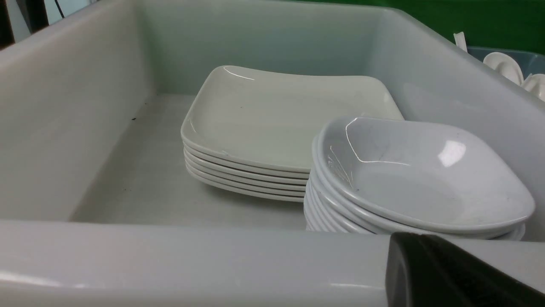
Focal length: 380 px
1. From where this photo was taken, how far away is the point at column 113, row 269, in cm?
13.3
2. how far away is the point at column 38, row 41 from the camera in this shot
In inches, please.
12.5
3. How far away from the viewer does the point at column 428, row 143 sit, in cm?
29.5
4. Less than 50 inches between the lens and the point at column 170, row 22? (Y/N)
Y
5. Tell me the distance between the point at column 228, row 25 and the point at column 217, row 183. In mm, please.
290
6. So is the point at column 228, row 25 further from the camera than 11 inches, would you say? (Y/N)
Y
